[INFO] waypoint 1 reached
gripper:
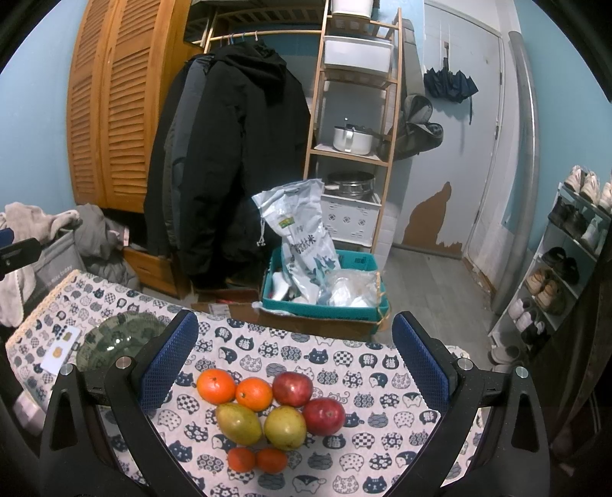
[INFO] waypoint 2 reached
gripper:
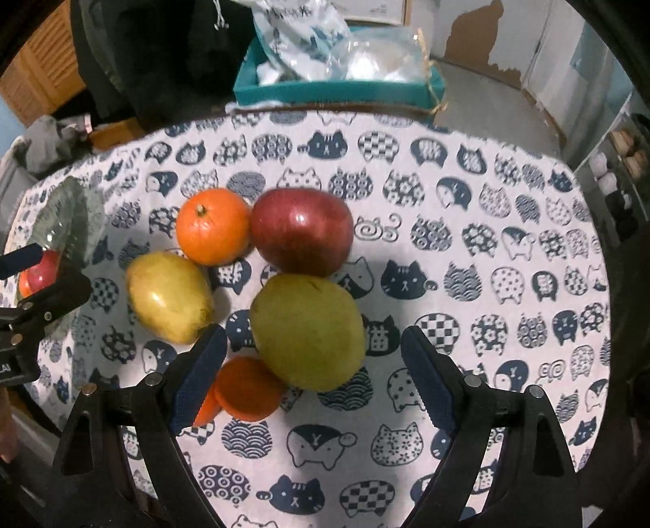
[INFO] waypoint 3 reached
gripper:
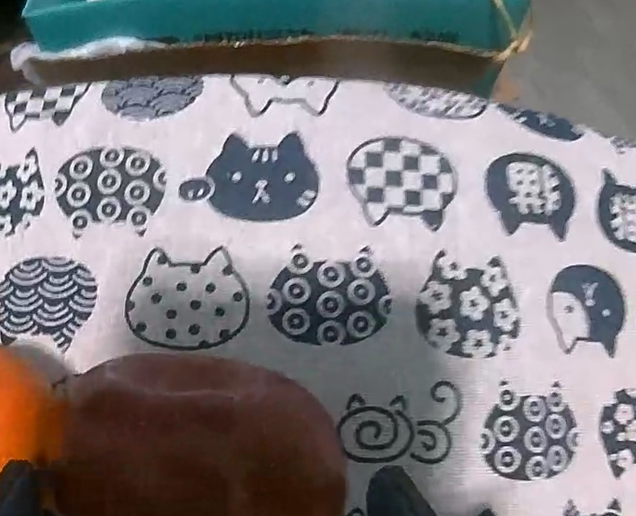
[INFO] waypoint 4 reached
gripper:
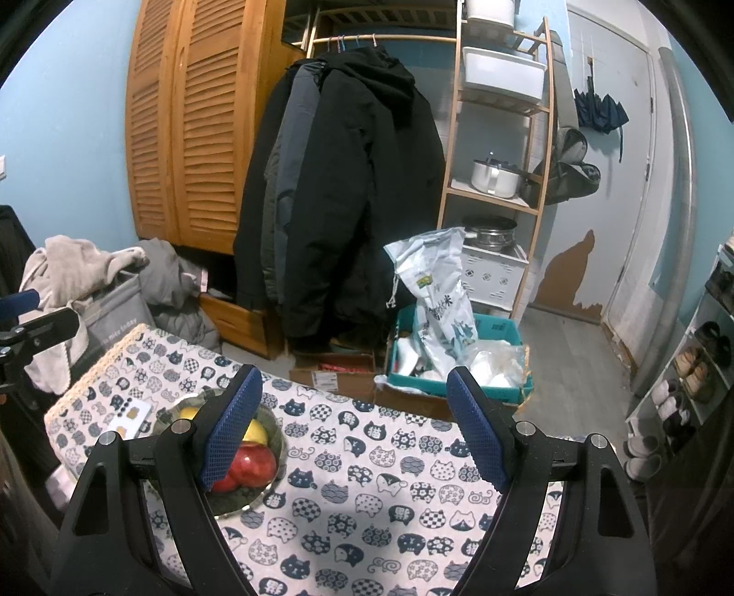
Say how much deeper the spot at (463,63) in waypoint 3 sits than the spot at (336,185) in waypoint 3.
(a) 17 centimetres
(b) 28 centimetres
(a)
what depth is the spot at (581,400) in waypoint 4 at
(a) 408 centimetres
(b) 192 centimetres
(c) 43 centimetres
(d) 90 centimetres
(d)
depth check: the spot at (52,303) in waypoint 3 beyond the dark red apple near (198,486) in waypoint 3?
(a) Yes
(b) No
(a)
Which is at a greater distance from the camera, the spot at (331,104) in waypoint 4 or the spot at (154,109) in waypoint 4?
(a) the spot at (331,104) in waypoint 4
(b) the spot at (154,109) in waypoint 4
(b)
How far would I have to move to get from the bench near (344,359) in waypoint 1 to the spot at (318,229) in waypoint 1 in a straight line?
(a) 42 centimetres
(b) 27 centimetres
(a)
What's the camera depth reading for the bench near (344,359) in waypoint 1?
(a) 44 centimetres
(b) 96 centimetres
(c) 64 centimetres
(a)
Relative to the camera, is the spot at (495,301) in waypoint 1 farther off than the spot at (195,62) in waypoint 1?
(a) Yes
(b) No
(a)
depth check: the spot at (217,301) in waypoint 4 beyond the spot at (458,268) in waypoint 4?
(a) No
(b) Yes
(b)
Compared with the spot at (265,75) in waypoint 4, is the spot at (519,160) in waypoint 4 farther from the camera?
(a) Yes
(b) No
(a)
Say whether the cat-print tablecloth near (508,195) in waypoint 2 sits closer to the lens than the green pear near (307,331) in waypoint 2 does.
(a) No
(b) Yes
(a)
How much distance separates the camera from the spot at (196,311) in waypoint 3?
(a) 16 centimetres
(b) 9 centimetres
(a)
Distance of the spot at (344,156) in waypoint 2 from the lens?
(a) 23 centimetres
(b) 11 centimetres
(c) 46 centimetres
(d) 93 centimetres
(a)
